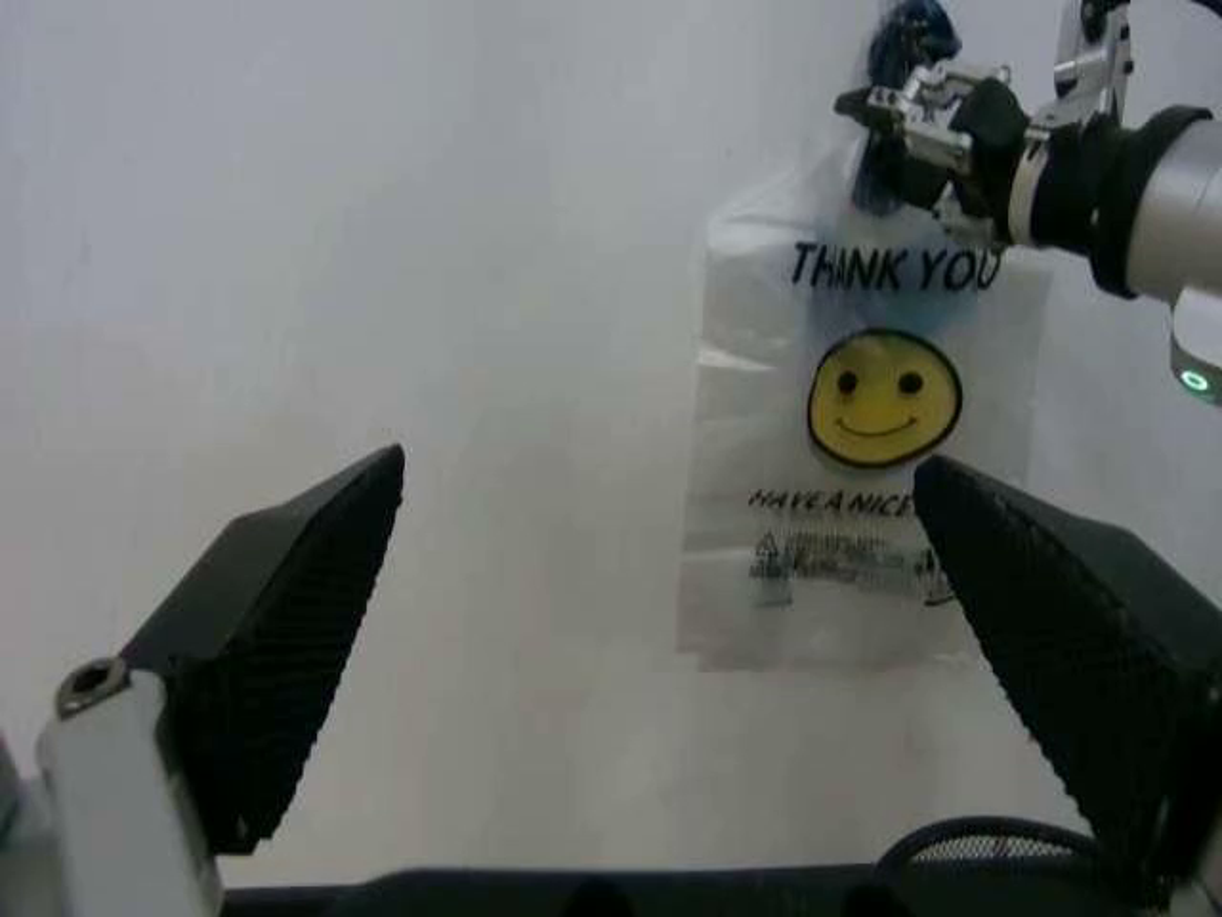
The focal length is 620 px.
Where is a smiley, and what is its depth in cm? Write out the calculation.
Pixel: (884, 392)
Opposite edges: (810, 398), (961, 398)
Span in the image = 961 − 810 = 151 px
Actual span ≈ 12.6 cm
Distance from the camera = focal length × actual span / span in the image = 620 × 12.6 / 151 = 51.7 cm
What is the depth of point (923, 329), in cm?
48.4
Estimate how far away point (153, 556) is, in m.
0.510
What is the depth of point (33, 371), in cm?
47.9
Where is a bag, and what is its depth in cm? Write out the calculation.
Pixel: (867, 344)
Opposite edges: (697, 397), (1030, 423)
Span in the image = √((1030 − 697)² + (423 − 397)²) = 334 px
Actual span ≈ 28.5 cm
Distance from the camera = focal length × actual span / span in the image = 620 × 28.5 / 334 = 52.9 cm
